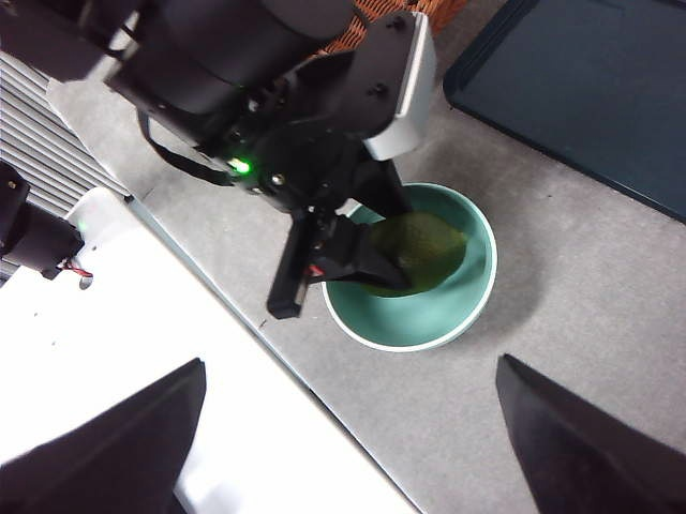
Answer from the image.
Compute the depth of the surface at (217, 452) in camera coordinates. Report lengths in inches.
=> 15.0 inches
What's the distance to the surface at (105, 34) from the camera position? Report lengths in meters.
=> 0.186 meters
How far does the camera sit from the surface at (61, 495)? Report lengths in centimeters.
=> 7.0 centimeters
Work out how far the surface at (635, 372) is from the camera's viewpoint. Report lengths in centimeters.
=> 29.8 centimeters
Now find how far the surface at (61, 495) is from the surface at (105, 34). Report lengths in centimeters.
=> 17.4 centimeters
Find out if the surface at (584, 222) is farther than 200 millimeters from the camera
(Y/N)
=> Y
